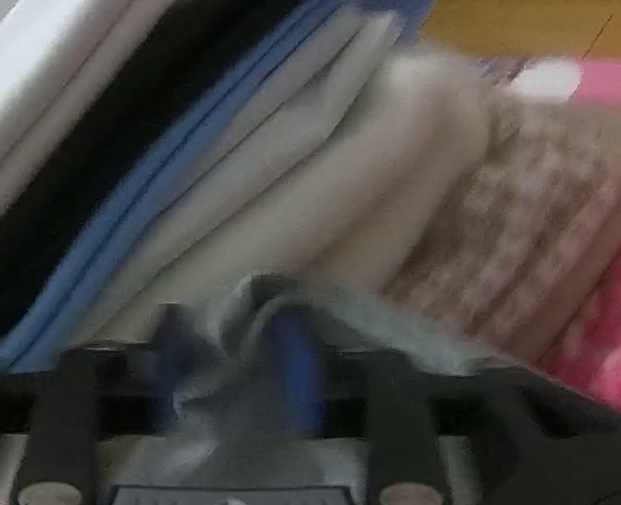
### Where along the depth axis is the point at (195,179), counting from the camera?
Roughly 14.2 cm from the viewpoint.

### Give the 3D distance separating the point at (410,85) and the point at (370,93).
Close to 1.1 cm.

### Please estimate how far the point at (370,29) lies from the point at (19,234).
About 10.2 cm apart.

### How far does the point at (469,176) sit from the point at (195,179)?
~8.2 cm

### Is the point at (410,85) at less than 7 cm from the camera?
no

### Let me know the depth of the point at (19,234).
12.6 cm from the camera.

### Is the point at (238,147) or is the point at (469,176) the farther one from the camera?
the point at (469,176)

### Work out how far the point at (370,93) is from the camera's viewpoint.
About 15.6 cm from the camera.

